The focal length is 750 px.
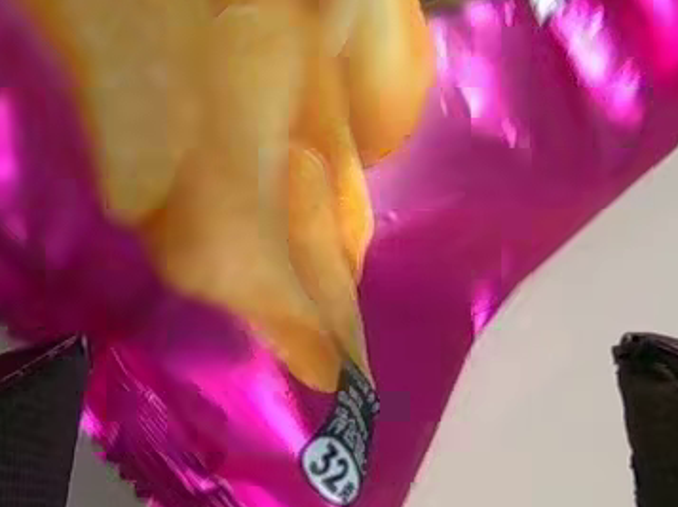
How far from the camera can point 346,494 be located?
100 mm

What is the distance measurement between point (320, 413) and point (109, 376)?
2.8 centimetres

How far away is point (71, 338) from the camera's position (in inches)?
3.47

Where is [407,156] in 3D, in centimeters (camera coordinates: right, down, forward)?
(1.2, -1.7, 13.7)

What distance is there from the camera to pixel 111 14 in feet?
0.301

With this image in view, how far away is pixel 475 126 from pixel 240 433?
81 mm

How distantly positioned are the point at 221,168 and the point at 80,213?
19 mm

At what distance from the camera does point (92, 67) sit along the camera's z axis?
3.62 inches

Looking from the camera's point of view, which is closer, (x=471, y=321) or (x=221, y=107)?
(x=221, y=107)

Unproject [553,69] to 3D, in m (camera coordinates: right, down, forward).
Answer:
(0.043, -0.037, 0.157)

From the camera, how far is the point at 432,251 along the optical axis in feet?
0.449

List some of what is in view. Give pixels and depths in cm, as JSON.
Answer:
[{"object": "chip packet", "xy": [308, 226], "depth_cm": 10.3}]

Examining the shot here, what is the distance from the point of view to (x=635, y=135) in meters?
0.170

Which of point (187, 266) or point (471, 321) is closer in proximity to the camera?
point (187, 266)

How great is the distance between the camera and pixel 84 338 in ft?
0.299

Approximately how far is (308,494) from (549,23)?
0.350 feet

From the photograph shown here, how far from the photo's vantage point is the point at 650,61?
170 millimetres
